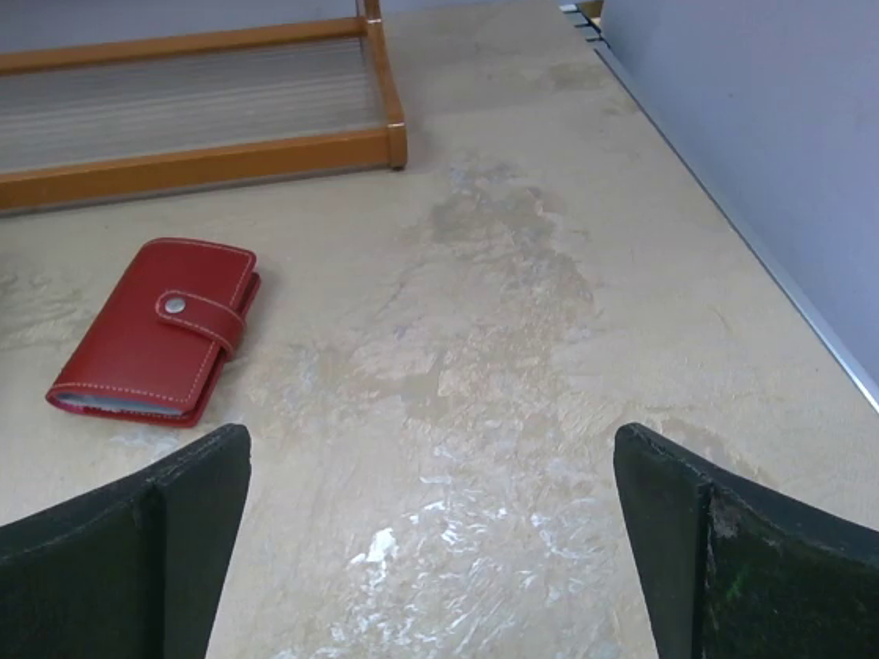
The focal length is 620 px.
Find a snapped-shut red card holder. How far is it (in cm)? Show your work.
Location: (158, 332)
Edge pixels: (116, 418), (211, 242)
Apparent span = √((211 - 116)² + (418 - 242)²) = 200 px
Real span ≈ 10.7 cm
Distance = focal length × real span / apparent span = 620 × 10.7 / 200 = 33.2 cm
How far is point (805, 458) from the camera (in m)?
0.281
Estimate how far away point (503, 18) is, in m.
0.530
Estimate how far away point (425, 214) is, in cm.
37.8
